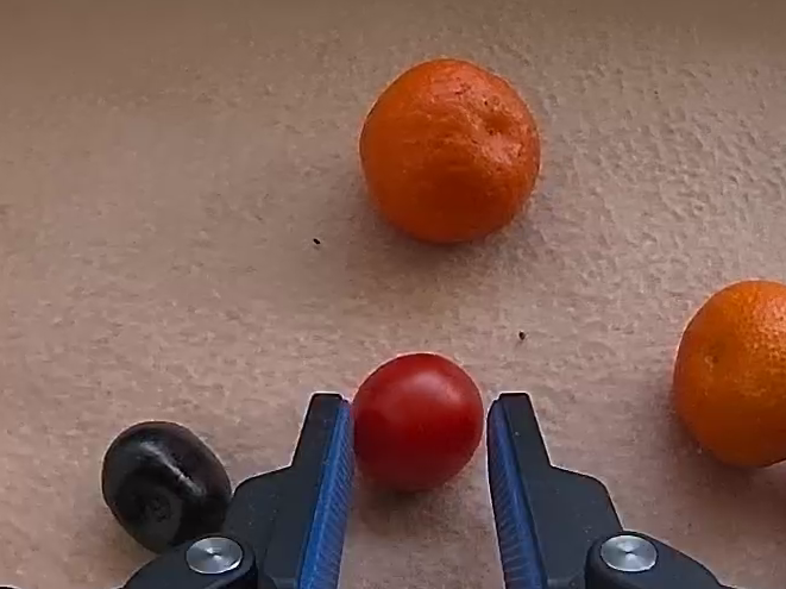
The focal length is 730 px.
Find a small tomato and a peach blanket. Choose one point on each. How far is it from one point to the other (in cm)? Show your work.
Small tomato: pixel (419, 420), depth ≈ 12.4 cm
Peach blanket: pixel (80, 105), depth ≈ 18.5 cm
Difference in the image plane ≈ 11.5 cm
Depth difference = 18.5 - 12.4 = 6.1 cm
Straight-line distance = √(difference in the image plane² + depth difference²) = √(11.5² + 6.1²) = 13.0 cm
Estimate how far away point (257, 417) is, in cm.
13.8
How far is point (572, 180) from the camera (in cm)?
18.5
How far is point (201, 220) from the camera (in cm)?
16.6
